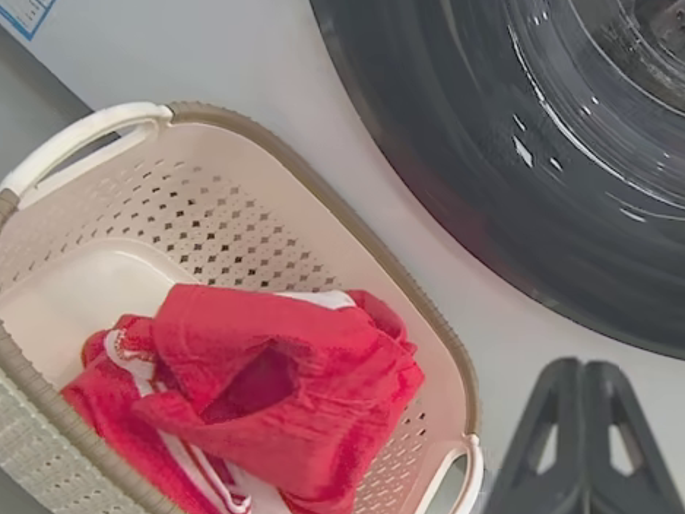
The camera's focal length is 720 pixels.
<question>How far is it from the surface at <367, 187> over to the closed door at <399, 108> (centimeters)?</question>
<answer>About 8.6 centimeters.</answer>
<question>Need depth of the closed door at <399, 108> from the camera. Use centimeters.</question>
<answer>About 43.1 centimeters.</answer>
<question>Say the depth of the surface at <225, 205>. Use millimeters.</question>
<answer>About 523 millimeters.</answer>
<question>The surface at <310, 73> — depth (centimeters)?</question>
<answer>About 48.3 centimeters.</answer>
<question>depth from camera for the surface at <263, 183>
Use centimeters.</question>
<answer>About 50.7 centimeters.</answer>
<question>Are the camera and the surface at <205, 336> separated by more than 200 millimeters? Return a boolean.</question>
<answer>True</answer>
